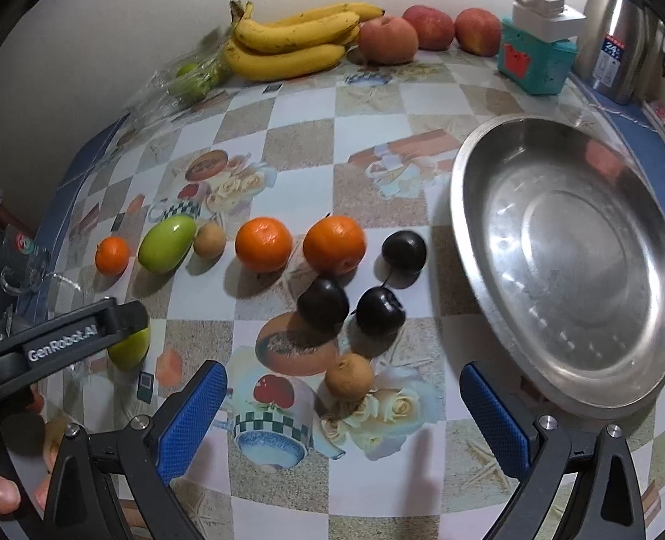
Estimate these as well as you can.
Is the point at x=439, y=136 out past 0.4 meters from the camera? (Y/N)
N
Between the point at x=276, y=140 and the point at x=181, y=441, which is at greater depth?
the point at x=276, y=140
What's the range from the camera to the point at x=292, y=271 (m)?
about 0.183 meters
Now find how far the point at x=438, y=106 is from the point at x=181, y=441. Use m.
about 0.298 meters
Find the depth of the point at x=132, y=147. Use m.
about 0.316 meters
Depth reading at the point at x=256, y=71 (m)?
about 0.277 meters
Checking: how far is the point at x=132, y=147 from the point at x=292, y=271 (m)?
about 0.365 meters
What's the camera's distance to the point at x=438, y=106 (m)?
about 0.219 meters
